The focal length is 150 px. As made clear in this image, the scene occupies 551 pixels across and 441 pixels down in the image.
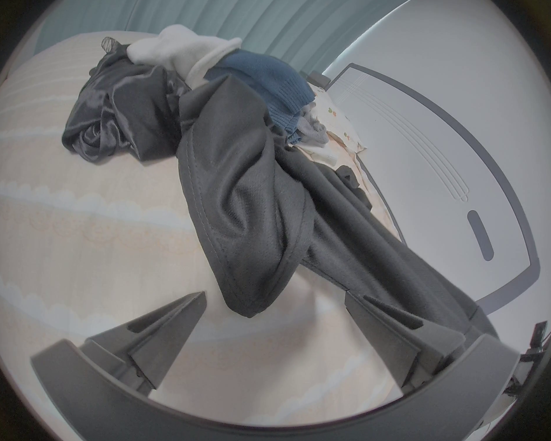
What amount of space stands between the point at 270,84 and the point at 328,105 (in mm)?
443

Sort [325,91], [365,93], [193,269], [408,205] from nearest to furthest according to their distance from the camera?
[193,269] → [408,205] → [365,93] → [325,91]

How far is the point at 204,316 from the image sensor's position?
0.265 feet

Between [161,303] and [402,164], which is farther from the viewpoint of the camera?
[402,164]

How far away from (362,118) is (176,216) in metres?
0.878

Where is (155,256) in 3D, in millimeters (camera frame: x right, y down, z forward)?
(-77, 23, 81)

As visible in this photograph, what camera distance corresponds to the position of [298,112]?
9.88 inches

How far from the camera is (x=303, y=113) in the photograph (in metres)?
0.257

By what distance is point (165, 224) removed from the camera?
9.4cm

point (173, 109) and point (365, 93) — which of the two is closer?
point (173, 109)

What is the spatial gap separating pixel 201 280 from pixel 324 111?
0.640 metres

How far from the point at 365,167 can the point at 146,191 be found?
72.0cm

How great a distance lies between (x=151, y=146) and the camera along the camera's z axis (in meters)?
0.097

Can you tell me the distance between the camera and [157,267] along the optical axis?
78mm

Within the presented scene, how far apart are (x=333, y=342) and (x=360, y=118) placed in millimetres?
891

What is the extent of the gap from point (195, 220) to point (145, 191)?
4.9 centimetres

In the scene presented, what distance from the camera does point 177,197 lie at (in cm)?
10.8

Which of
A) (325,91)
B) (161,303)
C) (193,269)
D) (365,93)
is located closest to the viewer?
(161,303)

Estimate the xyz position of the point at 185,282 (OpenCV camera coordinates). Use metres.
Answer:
(-0.058, 0.040, 0.085)

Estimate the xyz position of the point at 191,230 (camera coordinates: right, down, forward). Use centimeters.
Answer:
(-6.2, 0.7, 10.4)

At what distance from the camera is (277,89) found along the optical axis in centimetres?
20.4

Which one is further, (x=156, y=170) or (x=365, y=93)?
(x=365, y=93)

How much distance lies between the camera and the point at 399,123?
1.478ft
